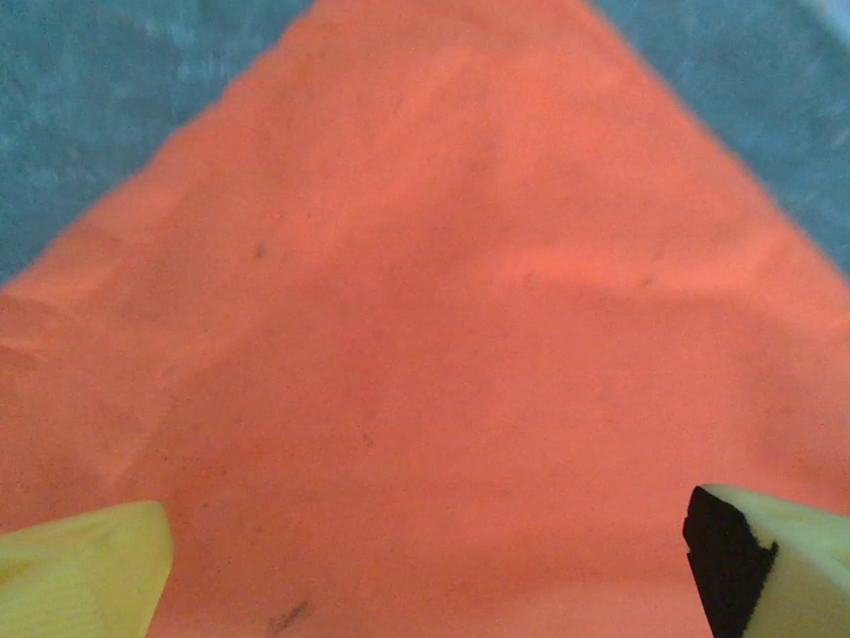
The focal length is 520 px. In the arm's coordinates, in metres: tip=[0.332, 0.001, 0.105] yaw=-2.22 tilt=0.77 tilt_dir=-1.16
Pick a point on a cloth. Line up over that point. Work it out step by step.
Cloth: at (423, 326)
Going straight down, the gripper lands at: (310, 475)
Gap right in the image ≈ 0.042 m
Gap up in the image ≈ 0.054 m
Image right, in the arm's axes = (cos(yaw), sin(yaw)) = (cos(-2.22), sin(-2.22)) = (-0.605, -0.797)
Image up, in the arm's axes = (-sin(yaw), cos(yaw)) = (0.797, -0.605)
Move = gap right × image right + gap up × image up = 0.042 × (-0.605, -0.797) + 0.054 × (0.797, -0.605) = (0.018, -0.066) m
New position = tip + move = (0.332, 0.001) + (0.018, -0.066) = (0.350, -0.065) m
Length of the move = √(0.018² + (-0.066)²) = 0.068 m
Lined up before the move (within 0.02 m)? 0.068 ≥ 0.02, so no
